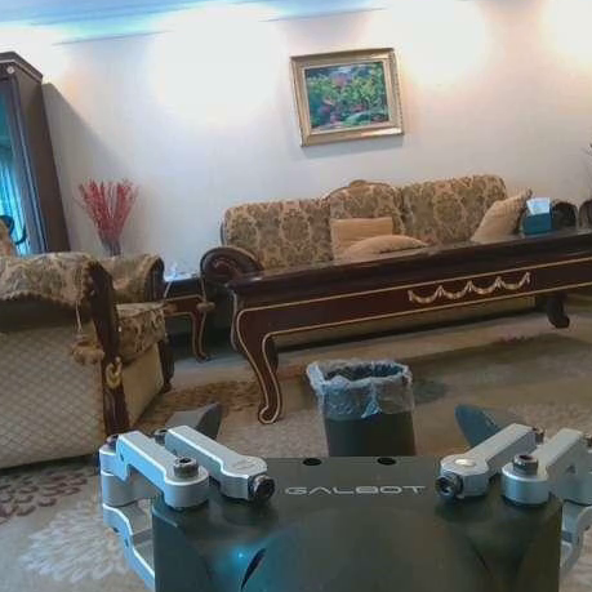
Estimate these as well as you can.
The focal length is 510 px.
1 meter wide hole, the framed painting pass or not
yes
Guess how far the framed painting is from the lens.
3.84 meters
